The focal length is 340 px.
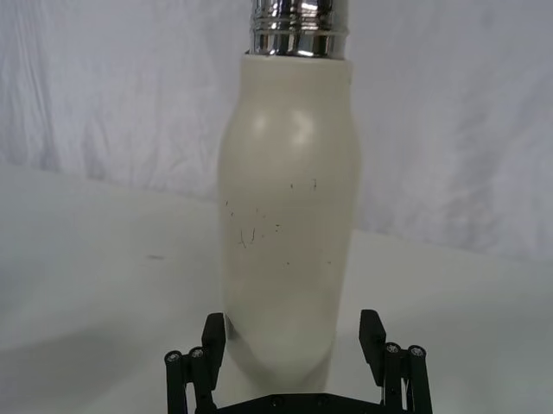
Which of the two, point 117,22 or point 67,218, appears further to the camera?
point 117,22

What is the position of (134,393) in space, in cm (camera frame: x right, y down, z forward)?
(-9.5, 11.9, 22.0)

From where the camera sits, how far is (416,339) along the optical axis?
0.920 feet

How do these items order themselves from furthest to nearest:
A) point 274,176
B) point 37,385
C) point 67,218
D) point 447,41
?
point 67,218 > point 447,41 > point 37,385 > point 274,176

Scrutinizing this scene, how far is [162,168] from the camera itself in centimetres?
59.5

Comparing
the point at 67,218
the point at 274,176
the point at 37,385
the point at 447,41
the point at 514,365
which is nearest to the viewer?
the point at 274,176

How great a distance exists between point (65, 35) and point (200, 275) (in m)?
0.501

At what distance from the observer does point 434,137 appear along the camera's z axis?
447mm

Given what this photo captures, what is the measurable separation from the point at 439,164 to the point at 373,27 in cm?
19.7

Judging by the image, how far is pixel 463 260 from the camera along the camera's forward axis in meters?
0.407

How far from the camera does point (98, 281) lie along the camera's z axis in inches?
12.88

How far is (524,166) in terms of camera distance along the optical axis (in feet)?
1.403

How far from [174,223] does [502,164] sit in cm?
43.3

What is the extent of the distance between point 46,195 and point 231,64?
343 mm

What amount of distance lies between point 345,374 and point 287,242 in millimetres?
157

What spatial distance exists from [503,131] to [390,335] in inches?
12.12

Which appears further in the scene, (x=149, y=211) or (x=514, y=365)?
(x=149, y=211)

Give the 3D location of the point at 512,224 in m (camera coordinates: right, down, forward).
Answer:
(0.316, 0.017, 0.456)

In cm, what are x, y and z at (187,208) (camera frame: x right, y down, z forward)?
(-13.5, -0.6, 50.0)

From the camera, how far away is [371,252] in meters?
0.414

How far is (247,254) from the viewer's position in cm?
14.5

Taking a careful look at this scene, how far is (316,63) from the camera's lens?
0.410ft

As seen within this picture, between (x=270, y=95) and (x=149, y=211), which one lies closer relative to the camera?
(x=270, y=95)
